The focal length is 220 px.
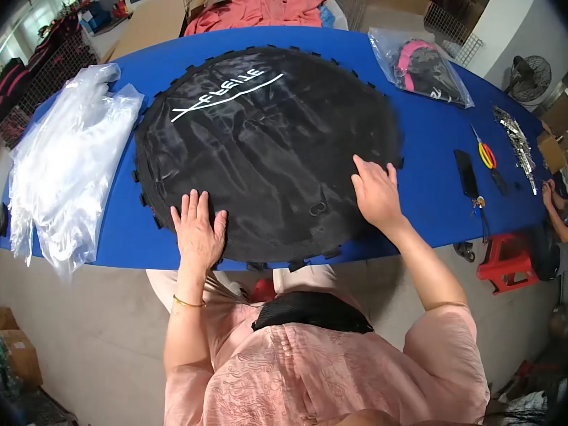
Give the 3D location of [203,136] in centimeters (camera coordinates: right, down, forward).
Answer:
(-21.1, -20.0, 52.5)

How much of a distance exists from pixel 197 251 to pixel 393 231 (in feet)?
1.203

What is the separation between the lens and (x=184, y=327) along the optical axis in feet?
1.065

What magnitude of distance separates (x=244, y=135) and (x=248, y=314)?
17.99 inches

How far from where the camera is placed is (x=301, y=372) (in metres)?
0.223

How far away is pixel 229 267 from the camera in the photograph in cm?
42.3

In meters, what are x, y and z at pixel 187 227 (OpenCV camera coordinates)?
(-0.190, 0.029, 0.402)

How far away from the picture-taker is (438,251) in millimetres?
1163

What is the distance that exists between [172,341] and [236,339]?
168 mm

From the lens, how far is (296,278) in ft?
1.931

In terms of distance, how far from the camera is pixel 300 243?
1.450ft

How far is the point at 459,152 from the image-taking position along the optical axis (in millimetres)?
525

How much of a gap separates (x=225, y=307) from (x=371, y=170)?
19.04 inches

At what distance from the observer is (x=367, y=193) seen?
413mm

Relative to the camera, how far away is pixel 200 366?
30.6cm

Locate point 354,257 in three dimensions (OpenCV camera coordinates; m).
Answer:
(0.144, 0.092, 0.425)
